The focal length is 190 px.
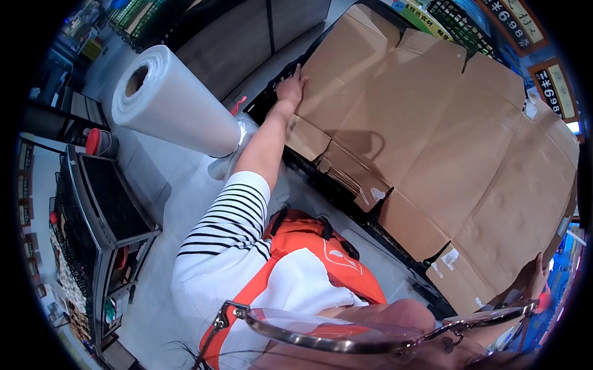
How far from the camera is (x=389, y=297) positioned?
1586mm

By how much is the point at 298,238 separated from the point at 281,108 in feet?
1.014

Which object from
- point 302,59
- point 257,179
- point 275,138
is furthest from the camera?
point 302,59

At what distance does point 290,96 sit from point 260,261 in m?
0.418

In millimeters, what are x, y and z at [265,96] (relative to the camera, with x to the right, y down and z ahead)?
(-113, -262, 502)

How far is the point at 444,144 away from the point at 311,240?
1.232 feet

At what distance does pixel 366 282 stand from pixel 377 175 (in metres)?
0.288

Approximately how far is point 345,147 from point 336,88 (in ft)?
0.594

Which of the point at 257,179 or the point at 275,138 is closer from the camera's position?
the point at 257,179

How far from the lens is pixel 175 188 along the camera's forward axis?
4.391ft

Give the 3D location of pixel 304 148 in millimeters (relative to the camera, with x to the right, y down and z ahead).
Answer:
(2, -108, 532)

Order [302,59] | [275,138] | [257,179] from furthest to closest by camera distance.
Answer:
[302,59]
[275,138]
[257,179]

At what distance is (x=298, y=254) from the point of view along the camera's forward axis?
0.222 meters

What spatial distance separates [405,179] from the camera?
0.418m

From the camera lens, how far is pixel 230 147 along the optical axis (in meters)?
0.361

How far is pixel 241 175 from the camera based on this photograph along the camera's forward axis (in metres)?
0.280

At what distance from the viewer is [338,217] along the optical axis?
1.469m

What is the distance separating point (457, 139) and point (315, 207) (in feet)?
3.987

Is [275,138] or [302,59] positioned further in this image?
[302,59]

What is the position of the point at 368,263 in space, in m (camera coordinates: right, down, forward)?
(0.595, 0.713, 1.572)

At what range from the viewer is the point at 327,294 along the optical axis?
0.186 meters

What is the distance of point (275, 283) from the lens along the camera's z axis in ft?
0.599
